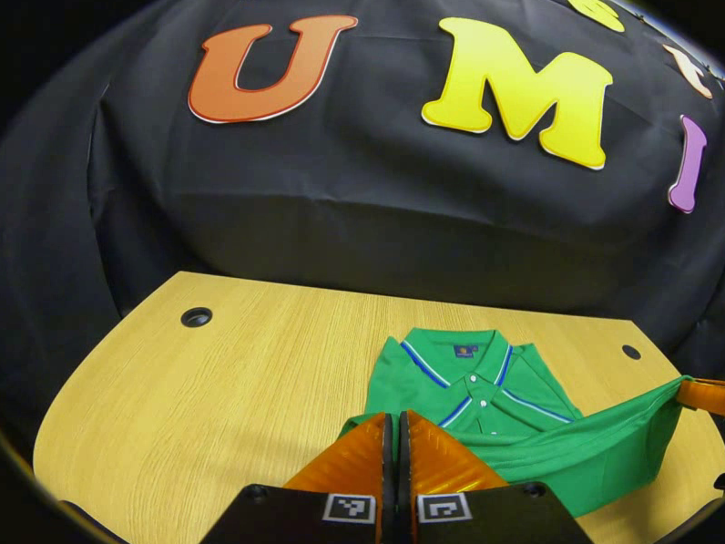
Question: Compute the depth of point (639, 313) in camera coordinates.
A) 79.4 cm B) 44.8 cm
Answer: B

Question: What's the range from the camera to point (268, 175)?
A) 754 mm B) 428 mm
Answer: B

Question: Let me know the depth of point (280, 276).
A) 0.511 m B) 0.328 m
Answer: A

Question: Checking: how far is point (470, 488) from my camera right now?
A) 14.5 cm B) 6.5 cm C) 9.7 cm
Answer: B

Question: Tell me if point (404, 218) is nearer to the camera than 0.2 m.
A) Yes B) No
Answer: B

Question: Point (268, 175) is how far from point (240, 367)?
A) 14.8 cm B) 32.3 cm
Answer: B

